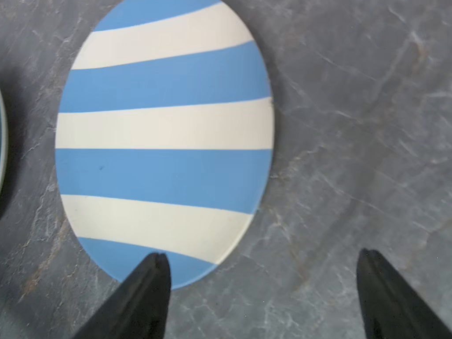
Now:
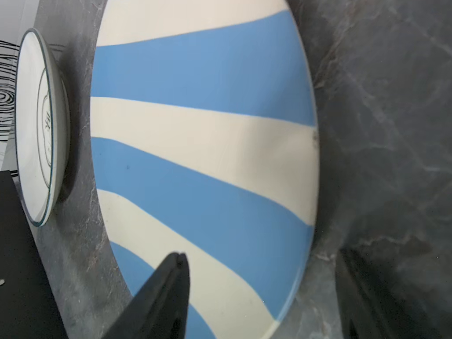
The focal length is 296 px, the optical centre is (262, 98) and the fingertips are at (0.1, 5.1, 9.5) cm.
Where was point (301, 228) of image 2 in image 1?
[264, 156]
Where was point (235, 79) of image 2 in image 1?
[211, 82]
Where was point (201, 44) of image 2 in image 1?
[189, 62]
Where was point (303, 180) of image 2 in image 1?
[263, 129]
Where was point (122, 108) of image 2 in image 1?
[96, 119]
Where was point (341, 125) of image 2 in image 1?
[281, 99]
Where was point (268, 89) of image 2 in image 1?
[240, 83]
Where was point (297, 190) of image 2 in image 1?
[260, 136]
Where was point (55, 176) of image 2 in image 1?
out of view
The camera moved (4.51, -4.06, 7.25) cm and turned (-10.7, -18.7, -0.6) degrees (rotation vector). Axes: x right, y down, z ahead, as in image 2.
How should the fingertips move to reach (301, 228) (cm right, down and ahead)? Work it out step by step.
In image 1: (264, 156)
Lens distortion: small
With the camera's turn undone = (264, 156) rotated by (10.7, 18.7, 0.6) degrees = (363, 102)
Parallax in y = 102 - 228 = -126 px
Pixels from centre = 102 - 98 = 4 px
Depth = (focal length × move down - pixels from centre × move ahead) / parallax = (296 × (-4.06) - 4 × 7.25) / (-126) = (-1201.76 - 29) / (-126) = -1230.76 / (-126) = 9.8 cm
Right of the camera ≈ 1.3 cm
Down from the camera ≈ 4.0 cm
From the fingertips = (right, down, depth) - fingertips = (1.3, 4.0, 9.8) - (0.1, 5.1, 9.5) = (1.2, -1.1, 0.3) cm
If I closed now, would that point be between the fingertips? maybe
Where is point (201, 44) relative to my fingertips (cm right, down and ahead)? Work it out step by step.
In image 1: (189, 62)
Lens distortion: small
With the camera's turn undone = (189, 62) rotated by (10.7, 18.7, 0.6) degrees = (287, 5)
Parallax in x = 287 - 201 = 86 px
Pixels from centre = 287 - 262 = 25 px
Depth = (focal length × move right - pixels from centre × move ahead) / parallax = (296 × 4.51 - 25 × 7.25) / 86 = (1334.96 - 181.25) / 86 = 1153.71 / 86 = 13.4 cm
Right of the camera = (x - centre x) × depth / focal length = (201 - 262) × 13.4 / 296 = -2.8 cm
Down from the camera = (y - centre y) × depth / focal length = (44 - 98) × 13.4 / 296 = -2.4 cm
From the fingertips = (right, down, depth) - fingertips = (-2.8, -2.4, 13.4) - (0.1, 5.1, 9.5) = (-2.9, -7.5, 3.9) cm
If I closed now, would that point be between the fingertips? no
